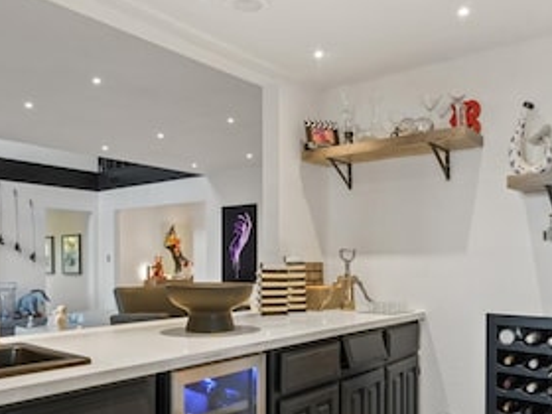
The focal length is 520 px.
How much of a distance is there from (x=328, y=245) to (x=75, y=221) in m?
7.83

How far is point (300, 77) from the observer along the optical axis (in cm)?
323

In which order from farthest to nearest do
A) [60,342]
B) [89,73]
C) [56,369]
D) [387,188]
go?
[89,73] > [387,188] > [60,342] > [56,369]

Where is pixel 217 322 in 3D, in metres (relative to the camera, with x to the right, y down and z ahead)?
(-0.23, 0.49, 2.15)

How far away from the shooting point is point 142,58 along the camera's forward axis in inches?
133

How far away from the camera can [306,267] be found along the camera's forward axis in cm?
308

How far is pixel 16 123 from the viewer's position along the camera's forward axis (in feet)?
17.3

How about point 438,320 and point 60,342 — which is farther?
point 438,320

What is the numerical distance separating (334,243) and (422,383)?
40.3 inches

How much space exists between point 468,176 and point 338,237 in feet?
2.95

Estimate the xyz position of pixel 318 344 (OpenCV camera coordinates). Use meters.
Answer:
(0.19, 0.59, 2.15)

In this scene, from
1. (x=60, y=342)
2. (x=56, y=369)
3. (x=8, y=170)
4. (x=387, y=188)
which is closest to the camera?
(x=56, y=369)

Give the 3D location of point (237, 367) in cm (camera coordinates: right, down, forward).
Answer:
(-13, 58, 180)

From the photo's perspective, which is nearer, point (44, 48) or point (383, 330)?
point (383, 330)

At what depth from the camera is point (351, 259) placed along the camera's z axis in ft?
10.2

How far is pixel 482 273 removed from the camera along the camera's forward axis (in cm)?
261

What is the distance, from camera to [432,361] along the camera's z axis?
8.94 ft

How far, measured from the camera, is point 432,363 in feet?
8.92

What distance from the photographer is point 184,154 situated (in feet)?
21.5

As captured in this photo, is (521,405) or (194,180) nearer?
(521,405)

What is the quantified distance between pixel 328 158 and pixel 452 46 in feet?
2.95

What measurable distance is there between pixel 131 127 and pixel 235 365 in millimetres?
3851

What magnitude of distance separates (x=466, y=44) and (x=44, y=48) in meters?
2.38
